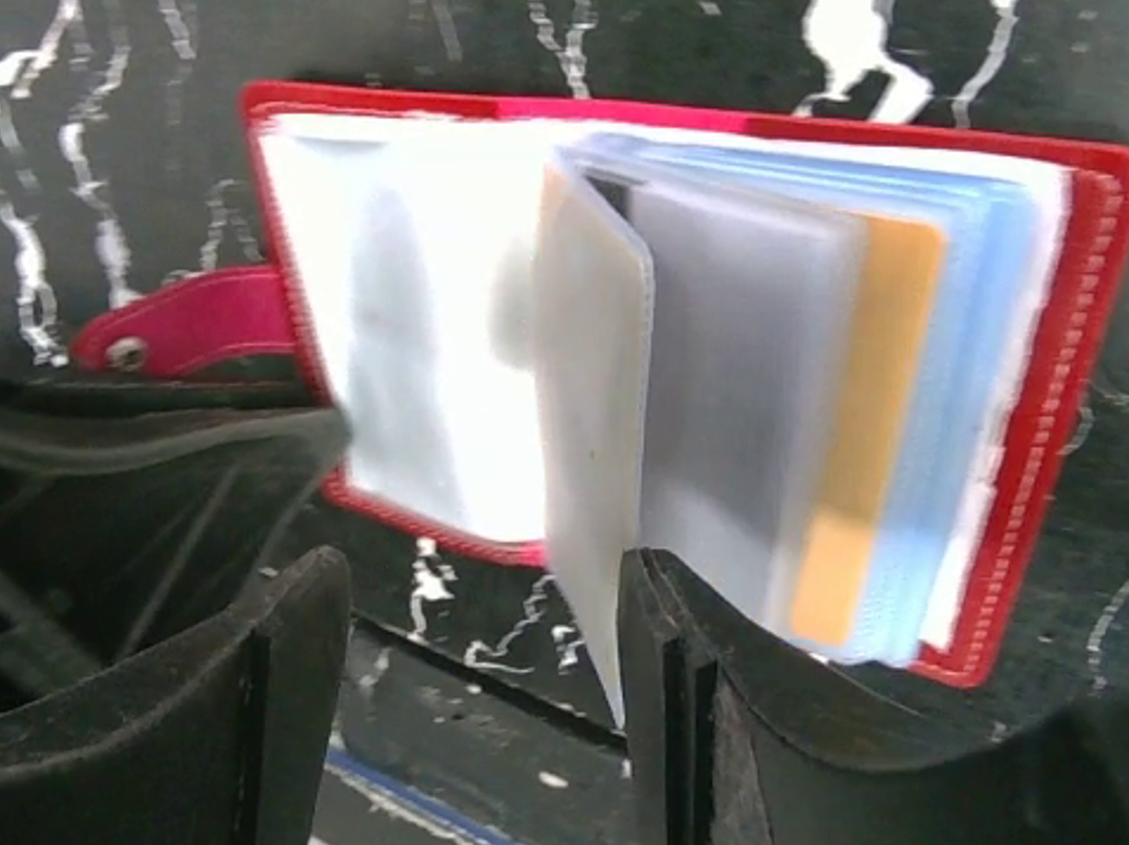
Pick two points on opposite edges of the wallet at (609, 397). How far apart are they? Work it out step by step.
Actual size ≈ 15.3 cm
Edges: (305, 372), (1065, 435)
Size in the image = √((1065 − 305)² + (435 − 372)²) = 763 px
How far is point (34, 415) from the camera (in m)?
0.156
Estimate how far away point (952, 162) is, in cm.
13.5
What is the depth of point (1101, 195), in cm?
13.0
